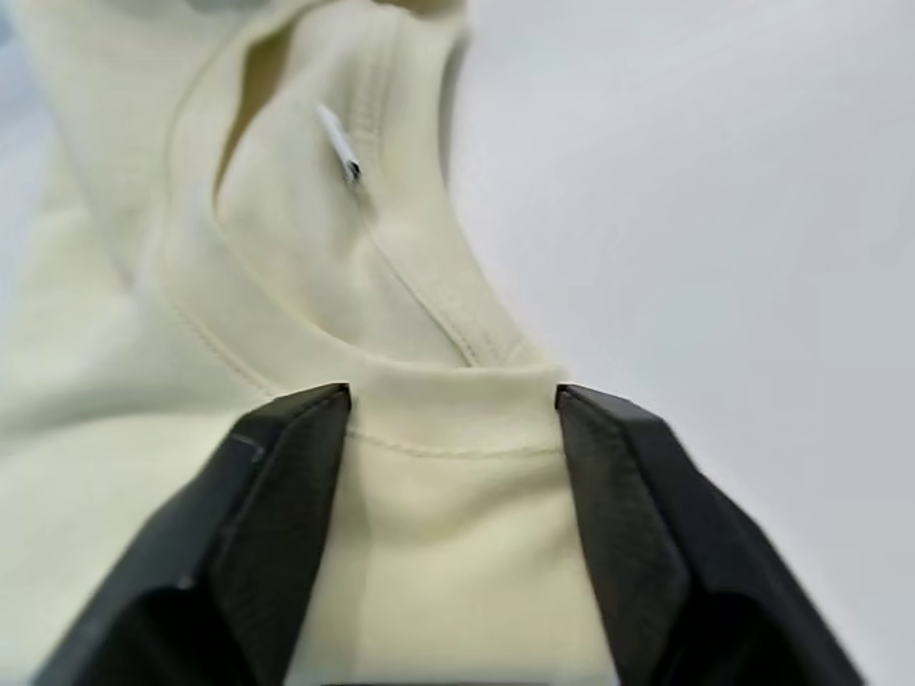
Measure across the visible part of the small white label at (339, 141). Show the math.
Physical span ≈ 2.5 cm
Edges: (322, 105), (358, 181)
Span in pixels = sqrt((358 - 322)^2 + (181 - 105)^2) = 84 px
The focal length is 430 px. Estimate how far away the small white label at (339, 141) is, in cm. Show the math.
Depth = focal length * physical span / span in pixels = 430 * 2.5 / 84 = 12.8 cm
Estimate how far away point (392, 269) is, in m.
0.110
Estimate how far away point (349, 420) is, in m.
0.101
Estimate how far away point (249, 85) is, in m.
0.134
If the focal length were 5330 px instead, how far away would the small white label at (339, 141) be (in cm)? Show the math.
Depth = focal length * physical span / span in pixels = 5330 * 2.5 / 84 = 158.6 cm
